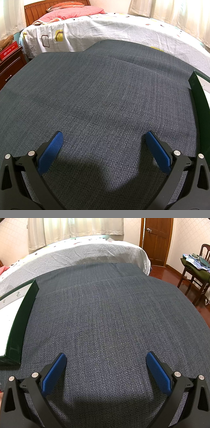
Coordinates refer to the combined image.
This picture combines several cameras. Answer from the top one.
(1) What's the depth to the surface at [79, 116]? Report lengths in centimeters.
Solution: 12.7 centimeters
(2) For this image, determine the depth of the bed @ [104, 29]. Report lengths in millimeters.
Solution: 367 millimeters
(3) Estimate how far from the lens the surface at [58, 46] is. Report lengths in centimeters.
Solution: 51.1 centimeters
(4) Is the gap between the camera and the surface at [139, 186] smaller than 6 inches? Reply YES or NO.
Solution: YES
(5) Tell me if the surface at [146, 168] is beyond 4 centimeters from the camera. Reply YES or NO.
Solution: YES
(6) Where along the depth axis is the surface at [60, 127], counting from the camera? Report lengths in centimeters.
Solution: 11.6 centimeters
